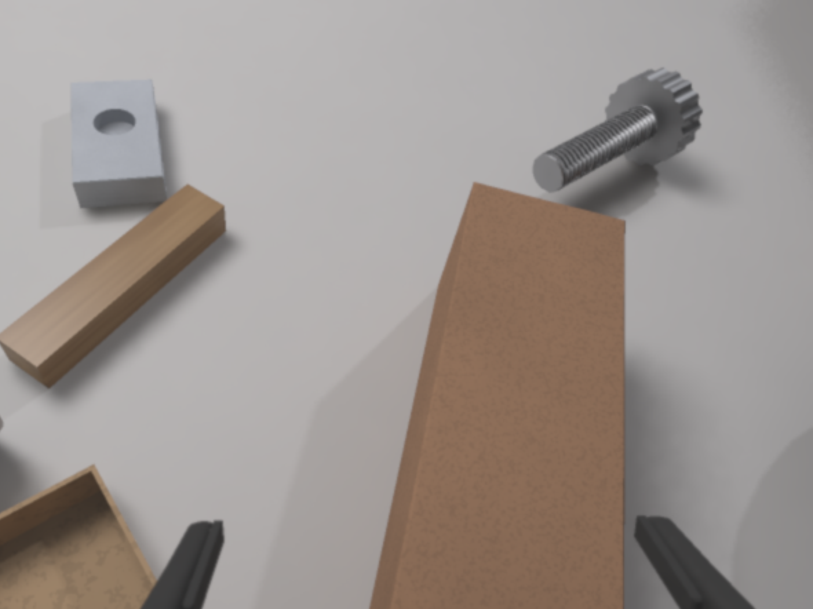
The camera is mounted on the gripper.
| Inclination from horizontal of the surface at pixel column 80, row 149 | 1 degree |
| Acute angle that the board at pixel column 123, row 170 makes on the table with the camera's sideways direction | 74 degrees |
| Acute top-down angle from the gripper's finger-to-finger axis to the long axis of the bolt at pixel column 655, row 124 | 38 degrees |
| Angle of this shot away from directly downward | 38 degrees |
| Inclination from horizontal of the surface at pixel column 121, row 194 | 90 degrees |
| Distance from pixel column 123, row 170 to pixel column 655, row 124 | 26.8 cm |
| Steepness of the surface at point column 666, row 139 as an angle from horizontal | 90 degrees |
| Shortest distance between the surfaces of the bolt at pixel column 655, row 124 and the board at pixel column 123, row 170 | 17.7 cm |
